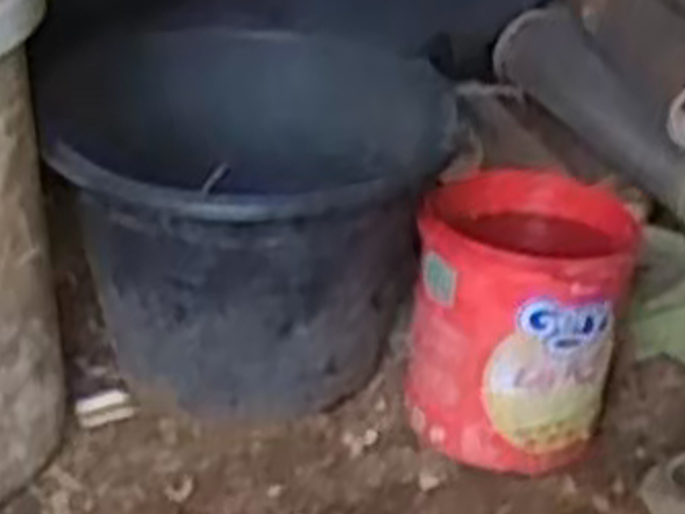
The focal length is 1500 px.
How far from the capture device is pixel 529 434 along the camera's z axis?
0.994 metres

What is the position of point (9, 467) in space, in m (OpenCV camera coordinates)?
(-0.206, 0.130, 0.920)

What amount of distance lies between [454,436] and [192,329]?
0.189 metres

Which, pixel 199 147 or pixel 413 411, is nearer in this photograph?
pixel 413 411

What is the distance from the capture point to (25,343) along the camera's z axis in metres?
0.909

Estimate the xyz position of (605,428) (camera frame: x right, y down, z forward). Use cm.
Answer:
(17.6, 11.5, 102.9)

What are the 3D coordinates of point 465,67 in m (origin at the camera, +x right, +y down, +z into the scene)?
(0.114, -0.177, 1.399)

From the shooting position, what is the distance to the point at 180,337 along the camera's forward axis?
96.8 cm

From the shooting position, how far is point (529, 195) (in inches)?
41.46

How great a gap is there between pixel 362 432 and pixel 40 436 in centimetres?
22.1

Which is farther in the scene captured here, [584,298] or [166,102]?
[166,102]

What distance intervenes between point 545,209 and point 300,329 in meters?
0.197

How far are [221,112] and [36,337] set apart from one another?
28.7cm

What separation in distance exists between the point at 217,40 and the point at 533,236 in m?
0.267

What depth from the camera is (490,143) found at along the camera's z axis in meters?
1.333

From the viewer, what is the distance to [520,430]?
39.06 inches

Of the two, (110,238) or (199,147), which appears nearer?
(110,238)

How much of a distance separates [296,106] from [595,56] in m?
0.390

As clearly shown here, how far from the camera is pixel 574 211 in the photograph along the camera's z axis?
1.059m

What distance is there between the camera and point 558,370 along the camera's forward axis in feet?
3.141

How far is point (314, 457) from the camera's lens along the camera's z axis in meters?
1.009
